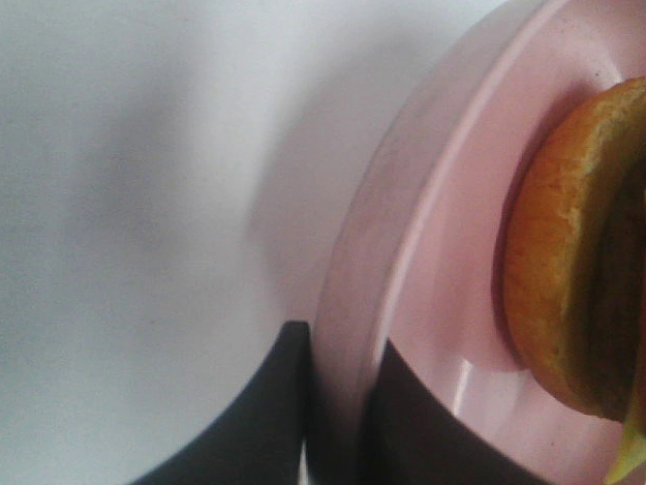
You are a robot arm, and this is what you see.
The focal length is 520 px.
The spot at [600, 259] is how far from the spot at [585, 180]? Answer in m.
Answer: 0.021 m
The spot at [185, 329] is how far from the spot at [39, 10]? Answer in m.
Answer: 0.090 m
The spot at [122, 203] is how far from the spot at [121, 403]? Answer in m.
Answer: 0.054 m
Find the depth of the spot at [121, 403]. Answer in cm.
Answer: 14.3 cm
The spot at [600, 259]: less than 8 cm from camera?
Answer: no
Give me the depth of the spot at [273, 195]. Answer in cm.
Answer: 17.0 cm
